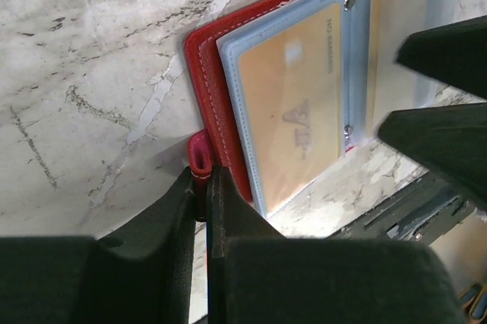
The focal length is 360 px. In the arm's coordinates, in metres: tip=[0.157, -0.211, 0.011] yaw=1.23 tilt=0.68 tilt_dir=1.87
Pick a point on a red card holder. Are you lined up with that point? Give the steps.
Red card holder: at (217, 140)
Going straight down, the gripper lands at: (199, 168)
Error right in the image ≈ 0.005 m
Error up in the image ≈ 0.016 m
Image right, in the arm's axes = (cos(yaw), sin(yaw)) = (cos(1.23), sin(1.23)) = (0.334, 0.942)
Image up, in the arm's axes = (-sin(yaw), cos(yaw)) = (-0.942, 0.334)
Move = error right · image right + error up · image up = 0.005 · (0.334, 0.942) + 0.016 · (-0.942, 0.334) = (-0.013, 0.010) m
Goal = tip + move = (0.157, -0.211) + (-0.013, 0.010) = (0.144, -0.201) m
Length of the move = √((-0.013)² + 0.010²) = 0.016 m
Lined up (within 0.02 m)? 0.016 < 0.02, so yes
